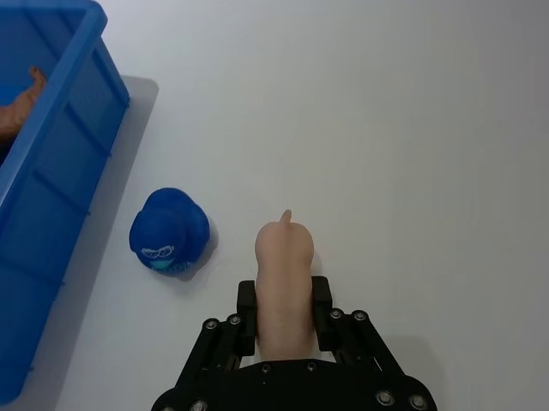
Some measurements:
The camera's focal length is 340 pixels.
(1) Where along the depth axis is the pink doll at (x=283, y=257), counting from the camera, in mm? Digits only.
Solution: 169
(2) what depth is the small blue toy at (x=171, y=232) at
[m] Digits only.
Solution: 0.18
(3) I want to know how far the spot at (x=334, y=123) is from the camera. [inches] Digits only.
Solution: 10
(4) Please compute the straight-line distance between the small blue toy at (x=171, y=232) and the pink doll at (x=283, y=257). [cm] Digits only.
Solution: 6
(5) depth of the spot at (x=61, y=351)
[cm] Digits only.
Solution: 18
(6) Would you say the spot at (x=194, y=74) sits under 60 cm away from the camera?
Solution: yes
